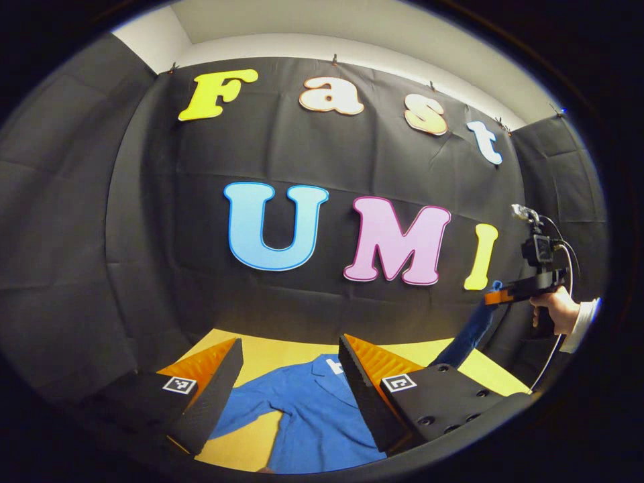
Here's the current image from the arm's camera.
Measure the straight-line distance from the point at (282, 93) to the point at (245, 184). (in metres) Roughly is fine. 0.44 metres.
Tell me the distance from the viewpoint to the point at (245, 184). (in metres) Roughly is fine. 0.63 metres.
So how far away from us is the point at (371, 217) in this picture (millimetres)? 681 millimetres.
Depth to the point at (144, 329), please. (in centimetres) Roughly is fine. 57 centimetres.
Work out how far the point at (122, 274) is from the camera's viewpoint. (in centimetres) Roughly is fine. 51 centimetres.
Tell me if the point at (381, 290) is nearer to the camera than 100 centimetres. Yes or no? Yes.
